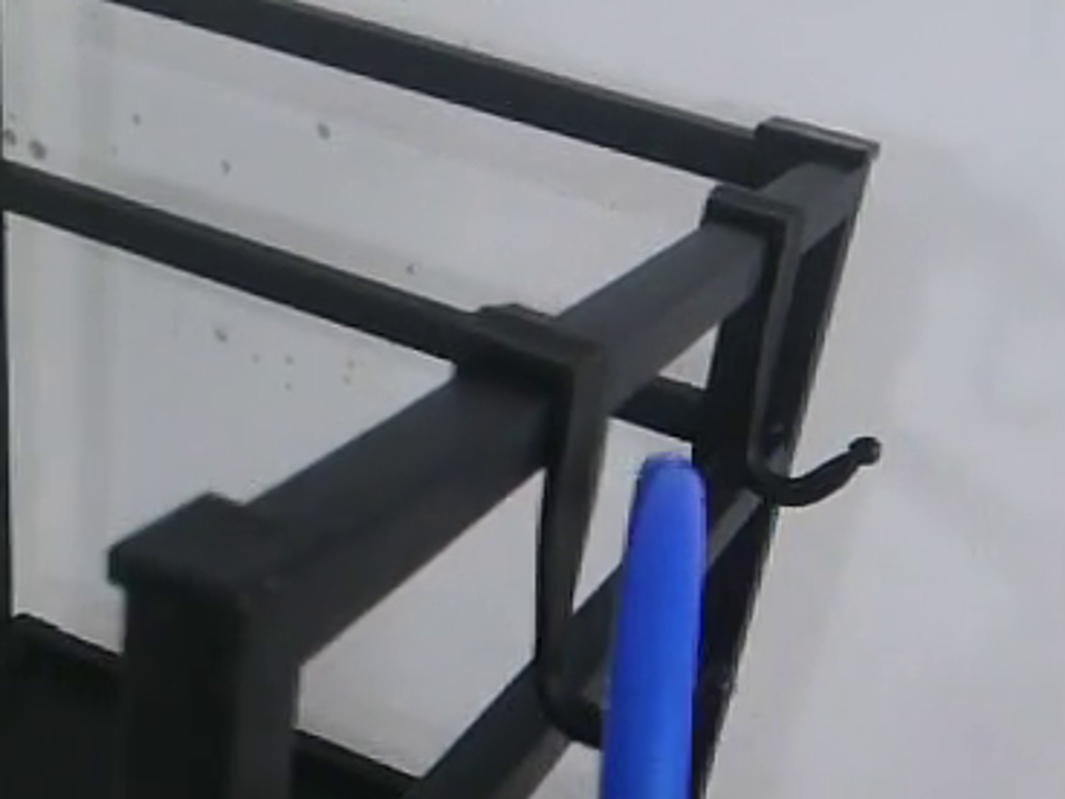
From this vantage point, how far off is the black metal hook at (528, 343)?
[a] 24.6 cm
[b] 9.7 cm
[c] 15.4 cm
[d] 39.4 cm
[c] 15.4 cm
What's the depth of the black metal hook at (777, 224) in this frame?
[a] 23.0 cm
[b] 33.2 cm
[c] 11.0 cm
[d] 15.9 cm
[a] 23.0 cm
